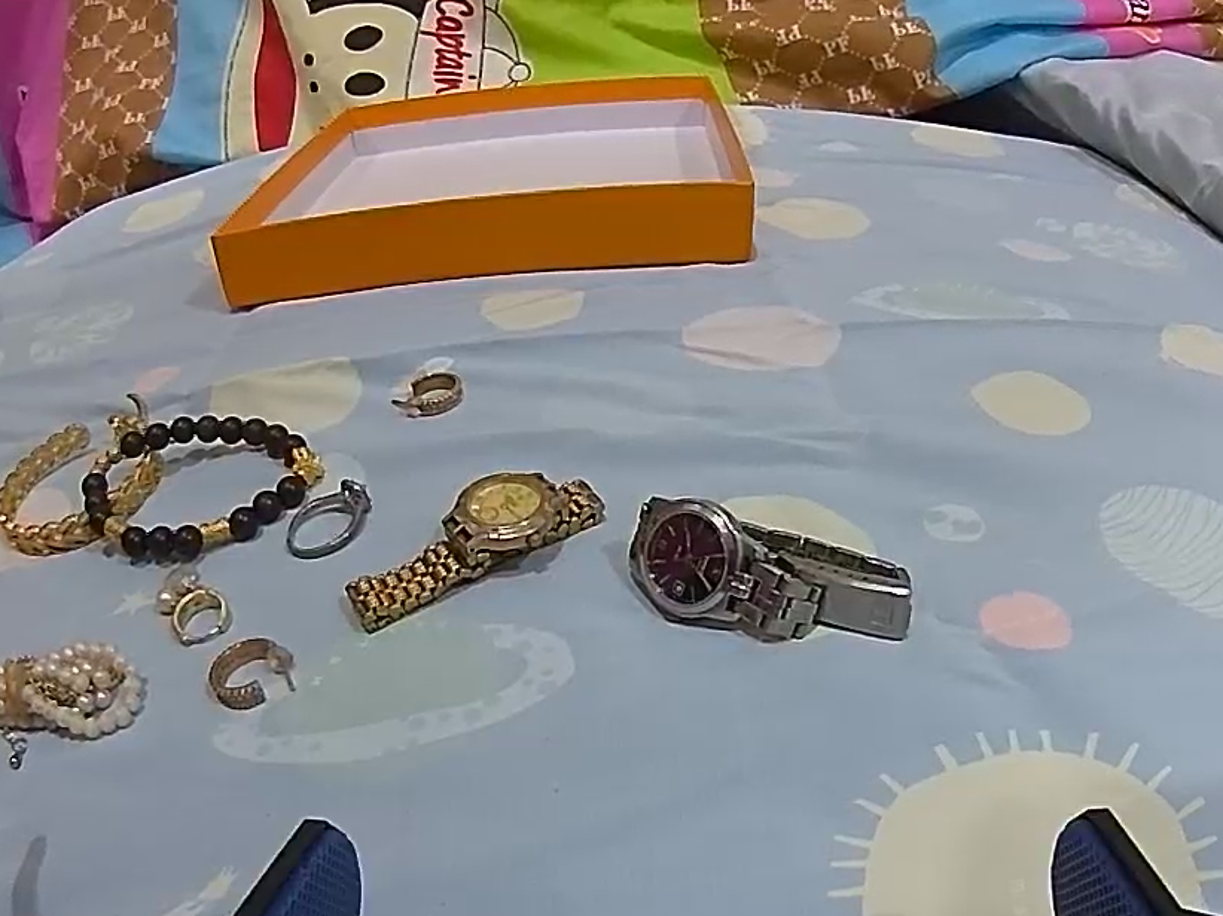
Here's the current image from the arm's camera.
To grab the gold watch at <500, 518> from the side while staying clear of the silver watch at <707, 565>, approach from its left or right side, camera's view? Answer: left
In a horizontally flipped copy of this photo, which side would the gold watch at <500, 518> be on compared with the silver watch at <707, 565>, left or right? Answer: right
